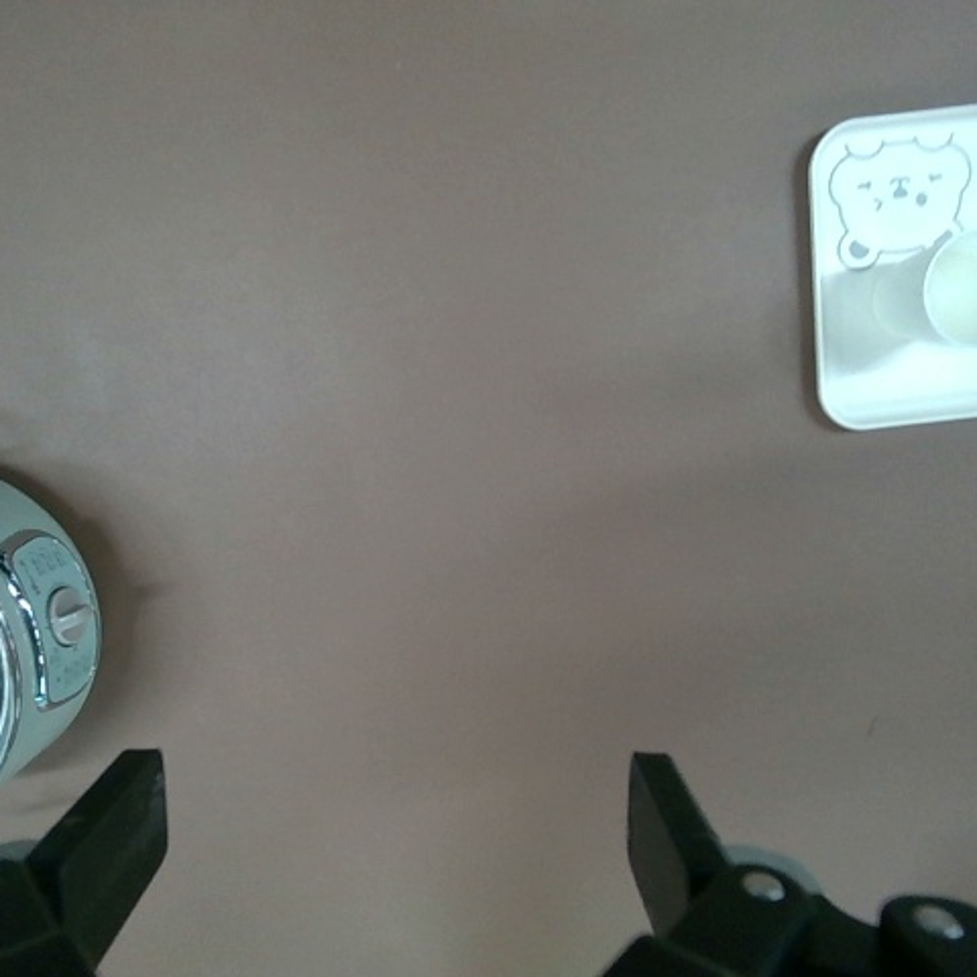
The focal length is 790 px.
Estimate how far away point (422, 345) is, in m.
0.591
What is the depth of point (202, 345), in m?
0.591
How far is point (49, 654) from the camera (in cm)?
51.9
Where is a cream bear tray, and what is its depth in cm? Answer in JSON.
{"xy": [902, 184], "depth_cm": 56.9}
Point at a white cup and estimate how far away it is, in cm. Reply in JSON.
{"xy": [965, 294], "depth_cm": 52.6}
